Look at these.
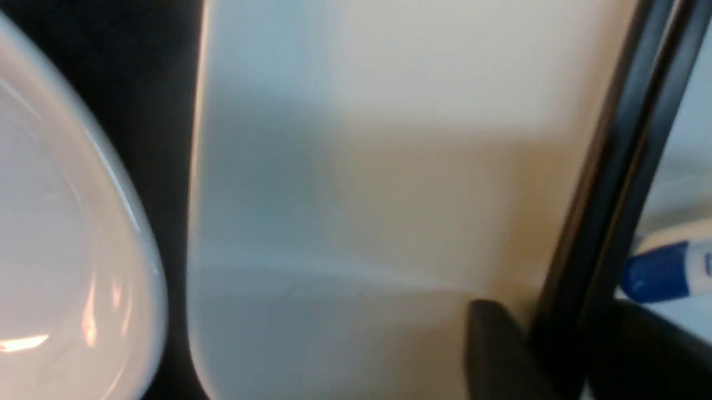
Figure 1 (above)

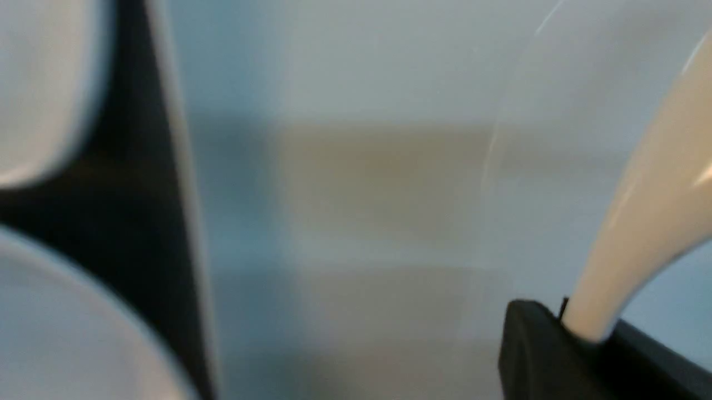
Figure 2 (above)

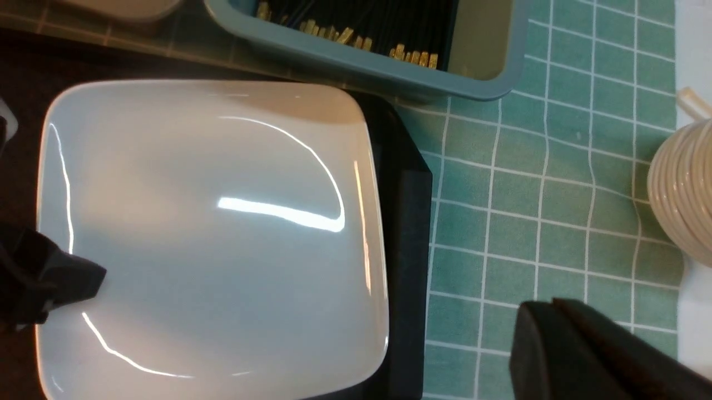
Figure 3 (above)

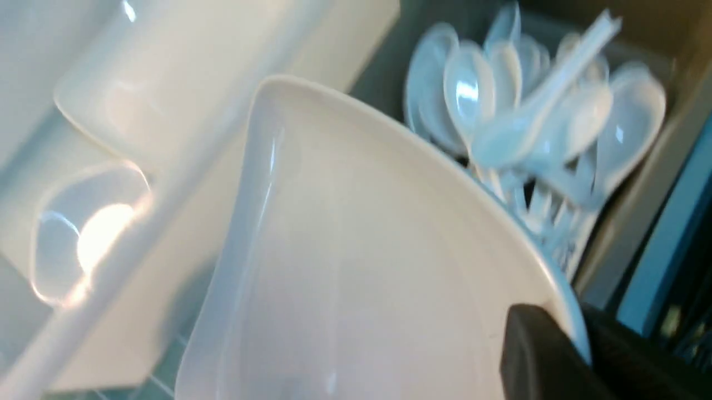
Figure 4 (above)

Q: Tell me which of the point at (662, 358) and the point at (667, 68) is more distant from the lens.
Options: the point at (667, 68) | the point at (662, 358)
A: the point at (667, 68)
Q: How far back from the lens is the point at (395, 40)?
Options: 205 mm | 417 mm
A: 417 mm
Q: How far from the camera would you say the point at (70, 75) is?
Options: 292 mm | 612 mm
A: 612 mm
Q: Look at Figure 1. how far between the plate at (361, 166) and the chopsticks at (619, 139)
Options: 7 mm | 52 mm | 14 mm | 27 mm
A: 52 mm
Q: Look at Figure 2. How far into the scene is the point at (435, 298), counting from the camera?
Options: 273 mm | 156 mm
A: 156 mm
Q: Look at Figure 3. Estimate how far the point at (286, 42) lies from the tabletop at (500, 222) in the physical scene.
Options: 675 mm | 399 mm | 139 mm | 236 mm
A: 236 mm
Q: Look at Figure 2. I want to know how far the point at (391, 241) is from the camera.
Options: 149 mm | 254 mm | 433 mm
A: 149 mm
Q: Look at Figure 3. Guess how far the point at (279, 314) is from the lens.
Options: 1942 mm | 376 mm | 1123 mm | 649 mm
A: 376 mm
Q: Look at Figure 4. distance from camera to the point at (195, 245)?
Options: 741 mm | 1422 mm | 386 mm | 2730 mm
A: 386 mm
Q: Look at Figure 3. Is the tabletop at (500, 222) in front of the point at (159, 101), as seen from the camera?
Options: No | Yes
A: No
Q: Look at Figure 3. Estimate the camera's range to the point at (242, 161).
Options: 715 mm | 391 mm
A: 391 mm
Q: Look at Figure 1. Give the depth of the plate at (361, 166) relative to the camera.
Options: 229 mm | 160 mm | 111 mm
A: 111 mm
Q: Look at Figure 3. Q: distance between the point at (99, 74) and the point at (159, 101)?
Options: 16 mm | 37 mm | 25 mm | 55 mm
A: 55 mm
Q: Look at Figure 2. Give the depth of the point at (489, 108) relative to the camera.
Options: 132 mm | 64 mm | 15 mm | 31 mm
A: 132 mm
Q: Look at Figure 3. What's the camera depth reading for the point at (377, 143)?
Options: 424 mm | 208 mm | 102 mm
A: 424 mm
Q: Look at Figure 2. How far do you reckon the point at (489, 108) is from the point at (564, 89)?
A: 19 mm.
